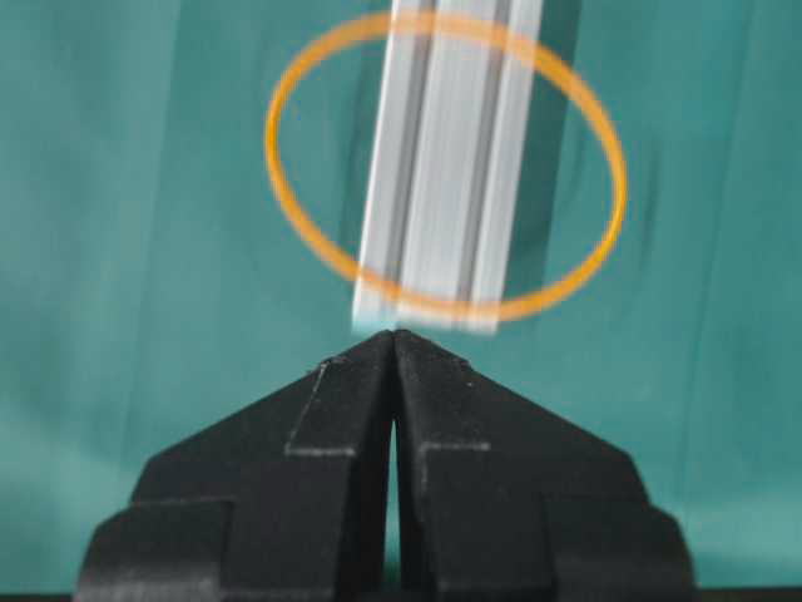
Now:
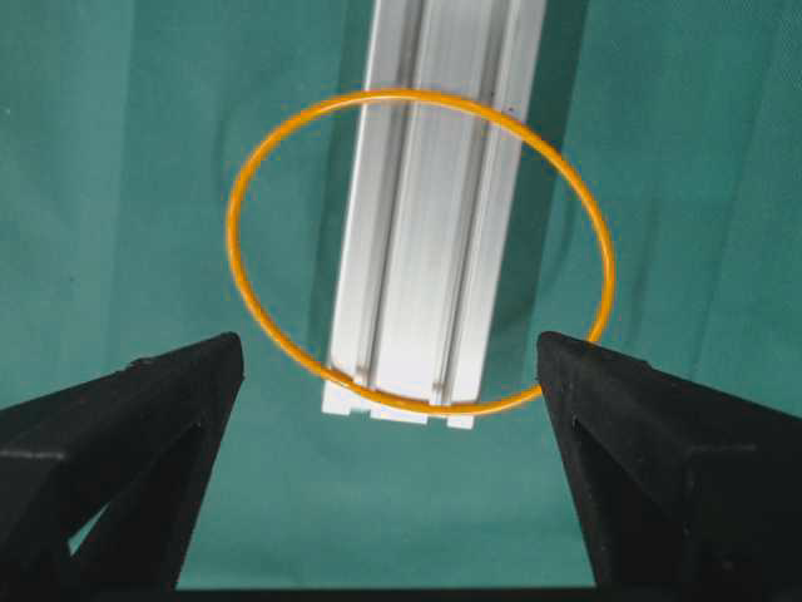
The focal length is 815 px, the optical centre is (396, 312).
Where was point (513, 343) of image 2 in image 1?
[530, 265]
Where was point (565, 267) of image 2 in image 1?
[578, 187]
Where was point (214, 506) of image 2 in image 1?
hidden
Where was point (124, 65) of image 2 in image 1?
out of view
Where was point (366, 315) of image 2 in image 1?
[395, 219]
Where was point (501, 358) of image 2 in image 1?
[519, 280]
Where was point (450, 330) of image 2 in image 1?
[473, 237]
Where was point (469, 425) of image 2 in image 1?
[490, 336]
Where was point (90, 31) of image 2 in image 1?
out of view
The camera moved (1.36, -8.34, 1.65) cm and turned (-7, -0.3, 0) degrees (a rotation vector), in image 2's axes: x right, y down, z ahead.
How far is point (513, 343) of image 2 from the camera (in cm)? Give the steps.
In image 1: (530, 265)
Lens distortion: small
Without the rotation = (530, 265) rotated by (7, 0.3, 0) degrees = (536, 164)
Shift in y = 164 - 343 = -179 px
Pixels from centre = 164 - 312 = -148 px
Depth = (focal length · move down - pixels from centre · move ahead) / shift = (815 · (-8.34) - (-148) · 1.65) / (-179) = (-6797.1 - (-244.2)) / (-179) = -6552.9 / (-179) = 36.6 cm
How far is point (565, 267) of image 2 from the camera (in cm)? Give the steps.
In image 1: (578, 187)
Lens distortion: small
Without the rotation = (578, 187) rotated by (7, 0.3, 0) degrees = (587, 82)
Shift in y = 82 - 267 = -185 px
Pixels from centre = 82 - 312 = -230 px
Depth = (focal length · move down - pixels from centre · move ahead) / shift = (815 · (-8.34) - (-230) · 1.65) / (-185) = (-6797.1 - (-379.5)) / (-185) = -6417.6 / (-185) = 34.7 cm
